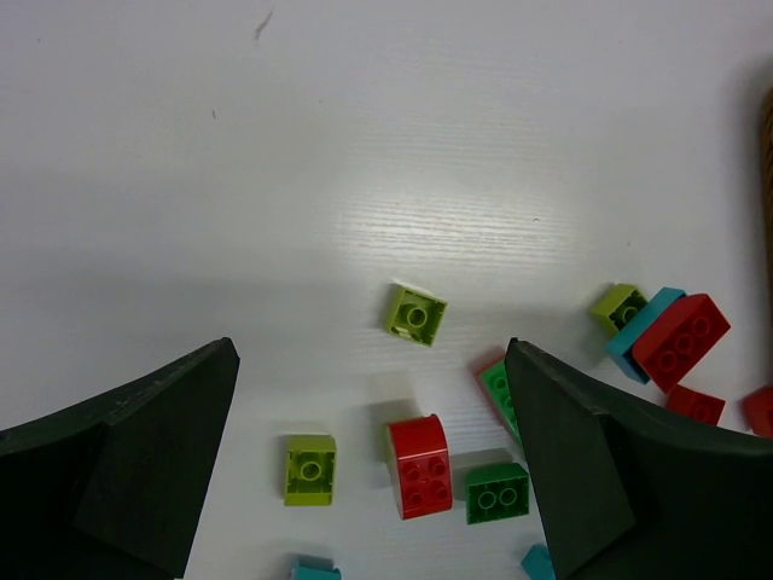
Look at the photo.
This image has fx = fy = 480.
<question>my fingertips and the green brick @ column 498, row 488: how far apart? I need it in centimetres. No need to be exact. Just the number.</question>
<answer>24</answer>
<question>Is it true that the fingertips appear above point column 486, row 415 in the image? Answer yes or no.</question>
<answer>Yes</answer>
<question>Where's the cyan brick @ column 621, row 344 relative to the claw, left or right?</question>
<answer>right</answer>
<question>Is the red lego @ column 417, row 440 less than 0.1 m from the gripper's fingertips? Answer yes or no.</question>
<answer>No</answer>
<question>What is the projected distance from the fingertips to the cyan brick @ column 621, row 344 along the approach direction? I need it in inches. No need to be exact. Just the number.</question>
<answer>4</answer>
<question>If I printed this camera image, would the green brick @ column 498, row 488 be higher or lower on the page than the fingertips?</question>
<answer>Lower</answer>
